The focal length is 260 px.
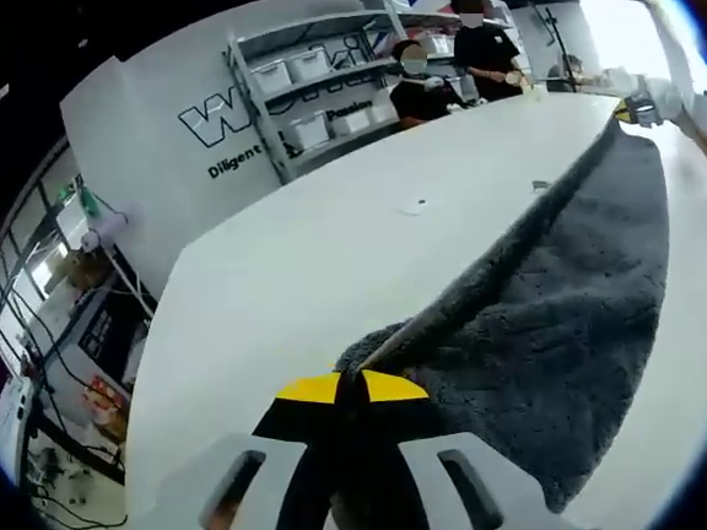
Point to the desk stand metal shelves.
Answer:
(308, 87)

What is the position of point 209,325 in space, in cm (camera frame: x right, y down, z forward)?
(-18.3, 7.9, 28.9)

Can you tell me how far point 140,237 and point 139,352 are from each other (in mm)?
1029

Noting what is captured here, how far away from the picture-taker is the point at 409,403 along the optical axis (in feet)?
0.27

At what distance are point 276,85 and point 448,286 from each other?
1985mm

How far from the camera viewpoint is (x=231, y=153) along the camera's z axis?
2.04 m

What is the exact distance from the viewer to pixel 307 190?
2.128 feet

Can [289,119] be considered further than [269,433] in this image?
Yes

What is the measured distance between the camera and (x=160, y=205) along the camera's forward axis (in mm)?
1798

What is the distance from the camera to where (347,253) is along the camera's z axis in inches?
12.14

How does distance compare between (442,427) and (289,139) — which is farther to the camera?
(289,139)

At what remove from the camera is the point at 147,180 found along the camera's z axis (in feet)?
5.46

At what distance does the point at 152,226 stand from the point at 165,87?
51.20 inches

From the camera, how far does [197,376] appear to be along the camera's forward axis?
218mm

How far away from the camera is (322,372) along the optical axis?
0.593ft

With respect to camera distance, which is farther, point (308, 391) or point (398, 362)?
point (398, 362)

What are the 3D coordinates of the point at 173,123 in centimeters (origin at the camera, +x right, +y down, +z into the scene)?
(-159.8, -125.2, 164.5)

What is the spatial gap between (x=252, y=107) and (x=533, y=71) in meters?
4.68
